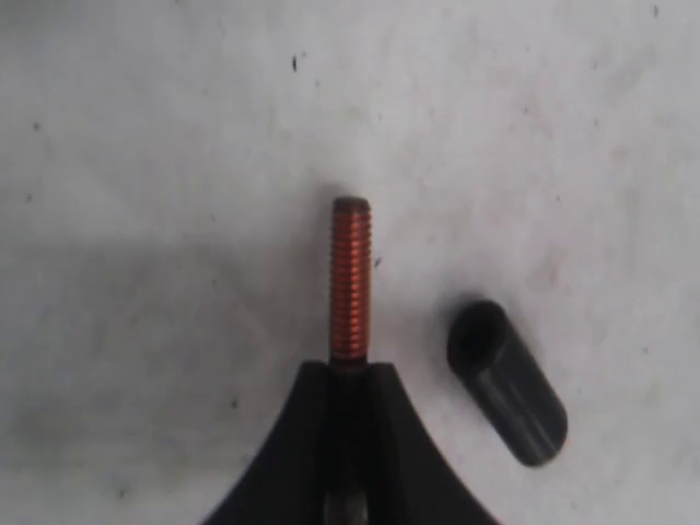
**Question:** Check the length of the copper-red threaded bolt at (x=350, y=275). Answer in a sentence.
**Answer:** The length of the copper-red threaded bolt at (x=350, y=275) is about 3.5 centimetres.

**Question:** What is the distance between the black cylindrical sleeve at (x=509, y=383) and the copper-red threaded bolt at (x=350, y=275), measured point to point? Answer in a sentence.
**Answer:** From the black cylindrical sleeve at (x=509, y=383) to the copper-red threaded bolt at (x=350, y=275) it is 4.8 centimetres.

